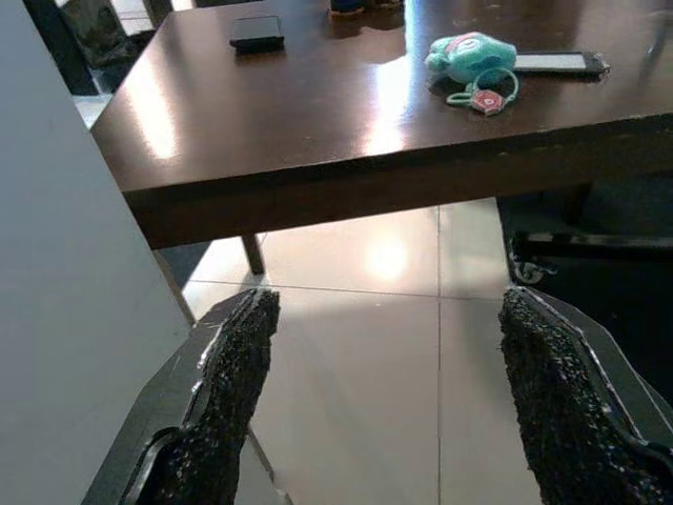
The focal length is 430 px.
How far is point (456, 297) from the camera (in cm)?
115.9
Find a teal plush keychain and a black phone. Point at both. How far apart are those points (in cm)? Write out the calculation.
Teal plush keychain: pixel (473, 58), depth ≈ 42.0 cm
Black phone: pixel (253, 34), depth ≈ 62.5 cm
Gap across the image ≈ 29.0 cm
Depth gap = 62.5 − 42.0 = 20.5 cm
Total distance = √(gap across the image² + depth gap²) = √(29.0² + 20.5²) = 35.5 cm
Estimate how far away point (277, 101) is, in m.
0.481
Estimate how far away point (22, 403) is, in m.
0.248
